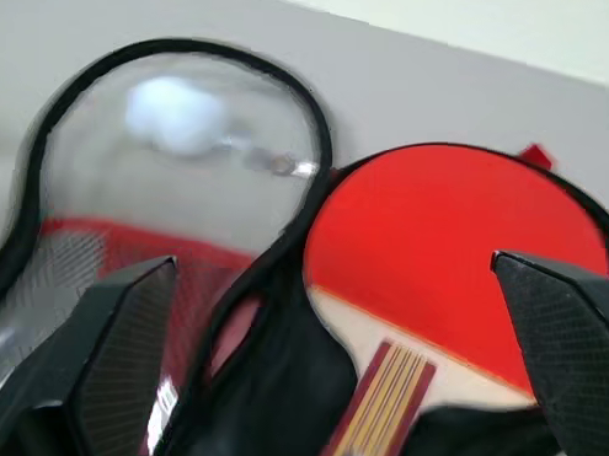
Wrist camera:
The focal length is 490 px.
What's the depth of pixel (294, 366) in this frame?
About 22.4 centimetres
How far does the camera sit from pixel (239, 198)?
About 29.3 centimetres
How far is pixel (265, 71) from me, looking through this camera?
About 36.3 centimetres
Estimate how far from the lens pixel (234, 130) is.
About 32.9 centimetres
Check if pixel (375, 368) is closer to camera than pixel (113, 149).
Yes
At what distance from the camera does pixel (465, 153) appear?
About 31.7 centimetres
